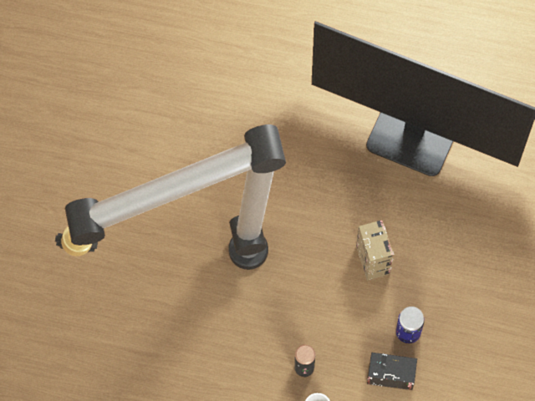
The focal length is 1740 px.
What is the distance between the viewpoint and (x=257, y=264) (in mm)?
4693

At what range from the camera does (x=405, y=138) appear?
4.846 m

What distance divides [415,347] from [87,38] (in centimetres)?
129.0

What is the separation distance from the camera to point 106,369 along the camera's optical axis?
4623 mm

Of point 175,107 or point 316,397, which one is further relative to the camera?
point 175,107

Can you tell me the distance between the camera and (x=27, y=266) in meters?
4.728

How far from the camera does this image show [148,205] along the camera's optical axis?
4.119 metres

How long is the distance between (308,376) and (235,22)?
1.065m

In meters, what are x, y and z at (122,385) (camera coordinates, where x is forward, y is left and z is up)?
(4.608, 0.384, -0.490)

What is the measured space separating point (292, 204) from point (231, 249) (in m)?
0.224

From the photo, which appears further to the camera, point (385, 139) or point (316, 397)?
point (385, 139)

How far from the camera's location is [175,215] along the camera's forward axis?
4.779m

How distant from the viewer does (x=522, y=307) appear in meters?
4.680

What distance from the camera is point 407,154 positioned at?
15.843 feet

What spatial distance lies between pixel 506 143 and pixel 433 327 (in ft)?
1.734

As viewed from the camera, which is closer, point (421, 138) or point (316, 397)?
point (316, 397)

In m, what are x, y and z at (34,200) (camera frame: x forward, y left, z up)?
(4.796, 0.641, 0.001)
